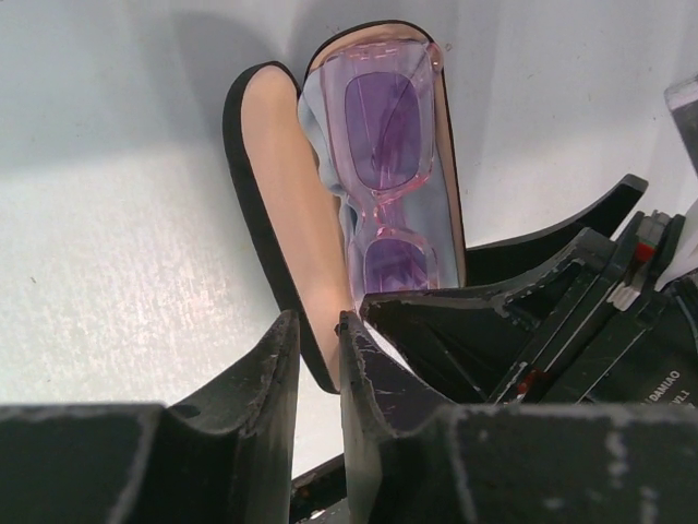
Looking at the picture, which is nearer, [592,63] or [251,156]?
[251,156]

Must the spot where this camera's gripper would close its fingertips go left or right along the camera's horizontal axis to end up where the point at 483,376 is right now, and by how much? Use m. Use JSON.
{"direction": "right", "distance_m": 0.067}

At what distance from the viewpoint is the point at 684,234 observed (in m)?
0.16

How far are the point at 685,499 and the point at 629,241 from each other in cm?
15.8

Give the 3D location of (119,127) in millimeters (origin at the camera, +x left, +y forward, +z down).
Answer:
(89, 176, -52)

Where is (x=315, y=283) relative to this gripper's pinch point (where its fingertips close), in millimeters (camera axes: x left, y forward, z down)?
(6, 74, -8)

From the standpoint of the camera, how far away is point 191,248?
0.687ft

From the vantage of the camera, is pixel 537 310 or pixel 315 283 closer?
pixel 537 310

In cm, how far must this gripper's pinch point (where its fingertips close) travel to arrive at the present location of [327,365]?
8.7

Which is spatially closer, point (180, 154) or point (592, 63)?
point (180, 154)

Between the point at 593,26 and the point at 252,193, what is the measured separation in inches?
10.36

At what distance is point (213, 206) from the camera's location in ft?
0.69

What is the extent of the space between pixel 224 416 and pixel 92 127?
5.83 inches

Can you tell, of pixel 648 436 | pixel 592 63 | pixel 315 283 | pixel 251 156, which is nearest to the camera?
pixel 648 436

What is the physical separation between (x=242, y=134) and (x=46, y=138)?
0.07m

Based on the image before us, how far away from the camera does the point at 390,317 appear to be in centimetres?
22.2

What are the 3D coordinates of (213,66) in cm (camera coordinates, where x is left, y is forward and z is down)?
(5.6, 18.9, -8.0)

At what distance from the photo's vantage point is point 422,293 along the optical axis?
21.3 cm

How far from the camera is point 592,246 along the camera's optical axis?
0.540ft

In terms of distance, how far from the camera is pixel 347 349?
108 millimetres

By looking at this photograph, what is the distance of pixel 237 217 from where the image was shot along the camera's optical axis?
8.56 inches

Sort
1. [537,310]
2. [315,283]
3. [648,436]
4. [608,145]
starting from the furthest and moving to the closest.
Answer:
[608,145], [315,283], [537,310], [648,436]

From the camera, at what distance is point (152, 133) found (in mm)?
184

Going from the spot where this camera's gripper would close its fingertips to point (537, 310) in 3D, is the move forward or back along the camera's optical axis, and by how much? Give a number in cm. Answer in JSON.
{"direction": "forward", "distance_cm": 3.1}

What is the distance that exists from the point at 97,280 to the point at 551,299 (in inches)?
7.10

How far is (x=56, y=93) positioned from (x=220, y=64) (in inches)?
2.49

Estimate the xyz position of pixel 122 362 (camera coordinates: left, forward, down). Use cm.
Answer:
(10.4, 20.8, 4.6)
